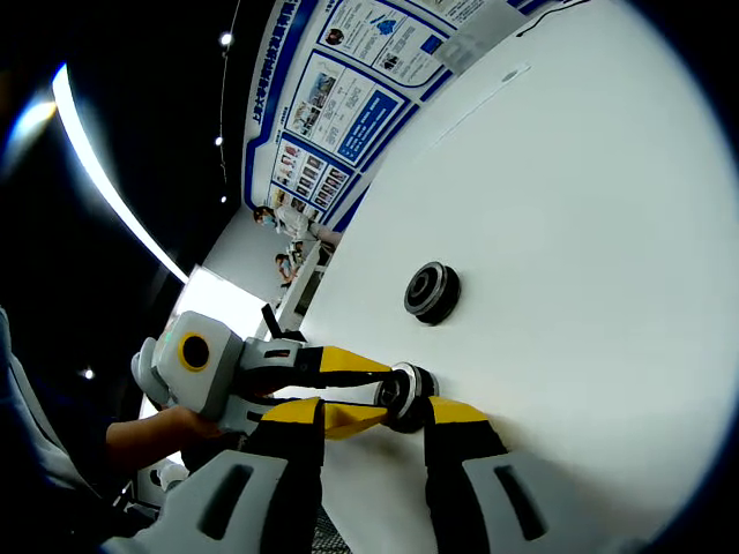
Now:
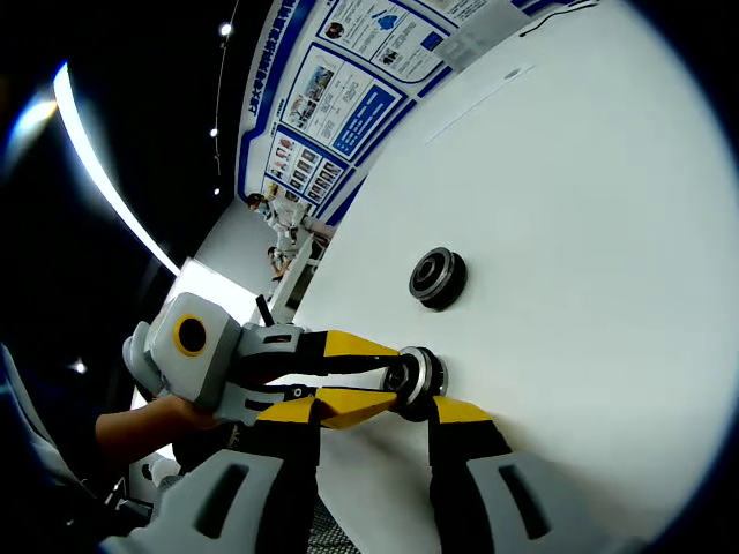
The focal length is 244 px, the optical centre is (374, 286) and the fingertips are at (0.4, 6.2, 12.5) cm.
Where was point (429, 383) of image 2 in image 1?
[419, 395]
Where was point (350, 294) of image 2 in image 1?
[350, 307]
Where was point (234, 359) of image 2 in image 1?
[237, 373]
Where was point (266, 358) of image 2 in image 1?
[266, 371]
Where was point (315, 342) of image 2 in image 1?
[312, 357]
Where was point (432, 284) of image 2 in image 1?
[425, 299]
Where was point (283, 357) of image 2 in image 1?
[282, 371]
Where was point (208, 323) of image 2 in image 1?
[211, 340]
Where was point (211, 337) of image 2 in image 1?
[214, 353]
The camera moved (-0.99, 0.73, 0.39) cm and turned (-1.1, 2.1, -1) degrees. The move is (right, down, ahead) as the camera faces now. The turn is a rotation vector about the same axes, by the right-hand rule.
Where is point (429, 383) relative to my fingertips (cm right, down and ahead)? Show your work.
Same point in image 1: (419, 395)
Lens distortion: small
With the camera's turn undone = (419, 395) rotated by (1.1, -2.1, 1) degrees = (408, 389)
Disparity in x = 408 − 429 = -21 px
Pixels from centre = 408 − 374 = 34 px
Depth = (focal length × move right − pixels from centre × move ahead) ÷ disparity = (244 × (-0.99) − 34 × 0.39) ÷ (-21) = (-241.56 − 13.26) ÷ (-21) = -254.82 ÷ (-21) = 12.1 cm
Right of the camera ≈ 3.0 cm
Down from the camera ≈ 5.2 cm
Offset = (right, down, depth) − fingertips = (3.0, 5.2, 12.1) − (0.4, 6.2, 12.5) = (2.6, -1.0, -0.4) cm
Is that point where the fingertips would close? maybe
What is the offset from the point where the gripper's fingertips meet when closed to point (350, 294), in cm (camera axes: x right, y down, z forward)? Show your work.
Same point in image 1: (350, 307)
Lens distortion: small
With the camera's turn undone = (350, 307) rotated by (1.1, -2.1, 1) degrees = (341, 302)
Disparity in x = 341 − 350 = -9 px, too small to triangulate
Depth by eye ≈ 34.5 cm
Right of the camera ≈ -3.4 cm
Down from the camera ≈ 1.3 cm
Offset = (right, down, depth) − fingertips = (-3.4, 1.3, 34.5) − (0.4, 6.2, 12.5) = (-3.8, -4.9, 22.0) cm
Is that point where the fingertips would close? no
